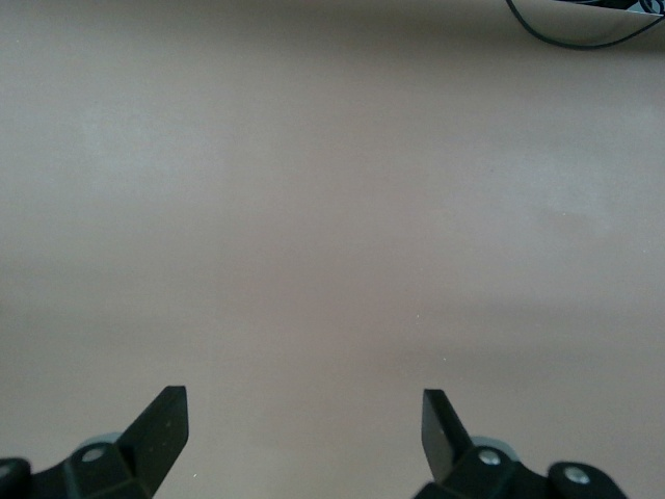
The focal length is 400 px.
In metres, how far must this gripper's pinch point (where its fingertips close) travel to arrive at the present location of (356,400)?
0.480

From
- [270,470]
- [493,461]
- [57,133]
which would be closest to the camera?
[493,461]

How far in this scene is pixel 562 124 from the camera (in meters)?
0.579

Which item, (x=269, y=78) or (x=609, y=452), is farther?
(x=609, y=452)

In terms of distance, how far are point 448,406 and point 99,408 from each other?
0.638 m

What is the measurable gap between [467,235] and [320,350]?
0.907ft

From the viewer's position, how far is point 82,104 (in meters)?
0.557

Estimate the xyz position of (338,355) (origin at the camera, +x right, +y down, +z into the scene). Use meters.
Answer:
(0.005, 0.156, 0.604)

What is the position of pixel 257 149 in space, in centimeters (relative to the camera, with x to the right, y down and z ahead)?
(-11.1, -14.5, 57.0)

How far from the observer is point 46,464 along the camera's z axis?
0.603m

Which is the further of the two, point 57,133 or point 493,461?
point 57,133

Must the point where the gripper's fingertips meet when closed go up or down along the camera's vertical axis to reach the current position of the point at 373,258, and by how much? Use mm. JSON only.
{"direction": "up", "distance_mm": 49}

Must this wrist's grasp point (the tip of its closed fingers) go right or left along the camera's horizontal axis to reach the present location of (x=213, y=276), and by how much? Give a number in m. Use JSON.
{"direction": "left", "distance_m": 0.167}

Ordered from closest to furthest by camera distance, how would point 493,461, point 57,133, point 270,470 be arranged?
point 493,461, point 57,133, point 270,470

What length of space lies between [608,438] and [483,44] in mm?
631

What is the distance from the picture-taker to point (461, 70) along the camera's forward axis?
567mm

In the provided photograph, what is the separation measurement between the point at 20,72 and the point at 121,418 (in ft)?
1.688

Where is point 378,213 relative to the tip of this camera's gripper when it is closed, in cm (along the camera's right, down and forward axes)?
(7.4, -11.4, 42.1)

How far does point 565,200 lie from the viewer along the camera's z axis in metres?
0.590

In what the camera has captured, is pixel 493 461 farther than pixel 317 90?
No

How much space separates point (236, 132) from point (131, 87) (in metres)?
0.157

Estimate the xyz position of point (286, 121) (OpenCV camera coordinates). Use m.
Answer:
(-0.069, -0.184, 0.568)

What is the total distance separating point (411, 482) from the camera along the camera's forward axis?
627 mm

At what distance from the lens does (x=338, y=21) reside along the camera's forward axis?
1.821 ft

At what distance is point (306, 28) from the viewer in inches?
21.85

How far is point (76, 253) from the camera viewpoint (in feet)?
1.892

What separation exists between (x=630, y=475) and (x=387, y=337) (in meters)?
0.453
